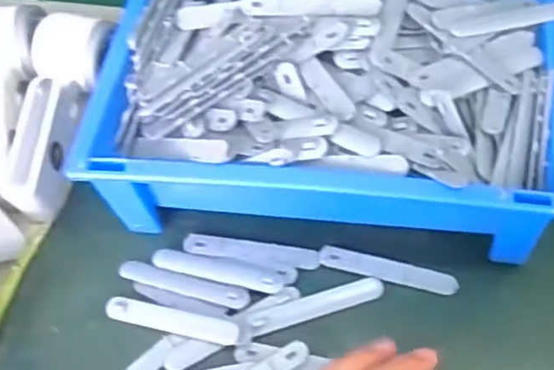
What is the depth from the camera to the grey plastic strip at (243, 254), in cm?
45.9
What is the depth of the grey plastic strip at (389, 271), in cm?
45.3
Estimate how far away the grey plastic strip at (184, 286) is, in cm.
44.7
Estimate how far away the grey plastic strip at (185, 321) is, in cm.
43.0
